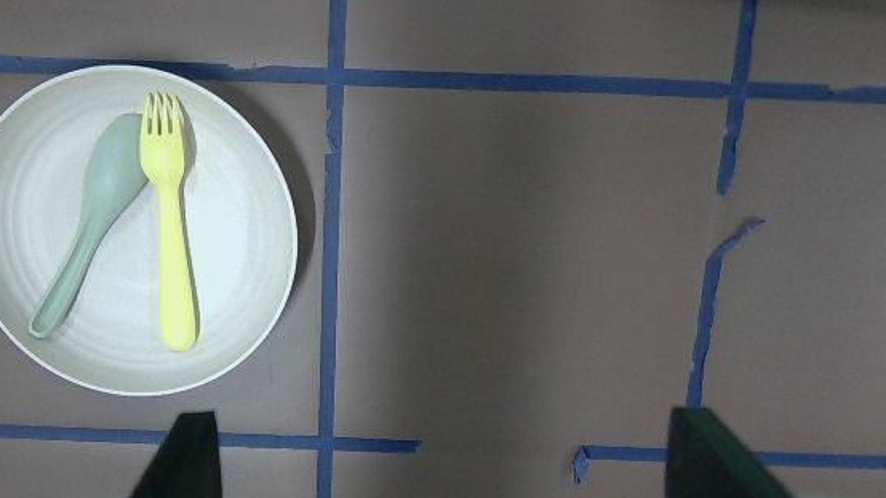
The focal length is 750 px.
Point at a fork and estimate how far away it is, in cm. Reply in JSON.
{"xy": [162, 151], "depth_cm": 43.6}
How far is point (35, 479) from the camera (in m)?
0.508
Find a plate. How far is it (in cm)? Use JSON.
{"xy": [24, 183], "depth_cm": 45.5}
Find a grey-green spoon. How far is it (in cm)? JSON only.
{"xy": [112, 180], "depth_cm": 44.3}
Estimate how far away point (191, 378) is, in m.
0.469
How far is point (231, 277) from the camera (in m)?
0.473
